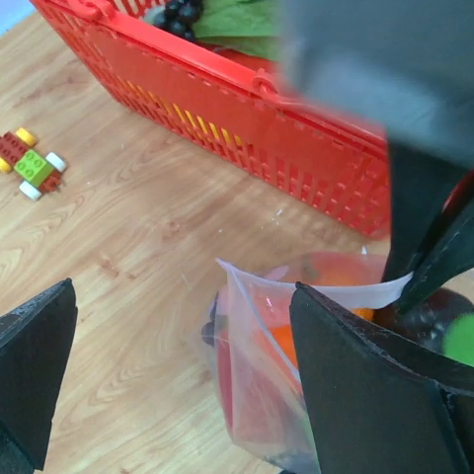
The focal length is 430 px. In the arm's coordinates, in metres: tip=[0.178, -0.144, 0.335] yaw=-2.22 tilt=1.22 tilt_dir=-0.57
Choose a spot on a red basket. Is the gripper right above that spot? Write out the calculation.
Red basket: pixel (201, 91)
Spot straight below the gripper: (250, 352)
Offset right in the image ≈ -0.019 m
Offset up in the image ≈ 0.197 m
Image right, in the arm's axes = (cos(yaw), sin(yaw)) = (cos(-2.22), sin(-2.22)) = (-0.605, -0.797)
Image up, in the arm's axes = (-sin(yaw), cos(yaw)) = (0.797, -0.605)
Move = offset right * image right + offset up * image up = -0.019 * (-0.605, -0.797) + 0.197 * (0.797, -0.605) = (0.169, -0.104) m
Goal = tip + move = (0.178, -0.144) + (0.169, -0.104) = (0.347, -0.248) m
Length of the move = sqrt(0.169^2 + (-0.104)^2) = 0.198 m
Lined up (within 0.02 m)? 0.198 >= 0.02, so no
